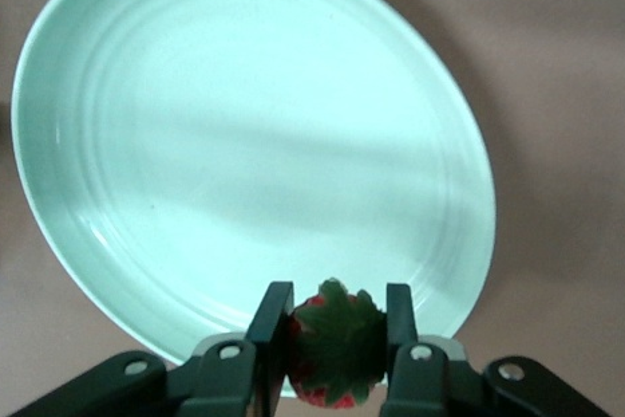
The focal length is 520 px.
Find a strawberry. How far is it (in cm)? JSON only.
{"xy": [336, 342], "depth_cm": 13.3}
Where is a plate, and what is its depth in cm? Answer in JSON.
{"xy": [114, 78], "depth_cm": 21.5}
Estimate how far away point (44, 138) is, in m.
0.219
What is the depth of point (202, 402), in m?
0.093
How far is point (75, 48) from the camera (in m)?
0.204
